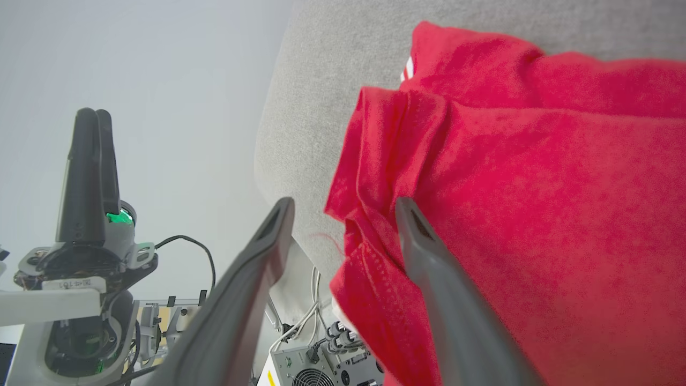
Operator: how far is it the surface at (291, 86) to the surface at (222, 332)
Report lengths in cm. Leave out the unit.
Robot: 31.0
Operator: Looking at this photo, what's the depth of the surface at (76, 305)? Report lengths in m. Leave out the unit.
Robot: 0.157
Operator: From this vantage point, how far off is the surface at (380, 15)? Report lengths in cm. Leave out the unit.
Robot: 19.4
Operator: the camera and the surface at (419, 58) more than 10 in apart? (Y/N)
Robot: N
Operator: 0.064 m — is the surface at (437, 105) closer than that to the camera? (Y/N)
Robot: N
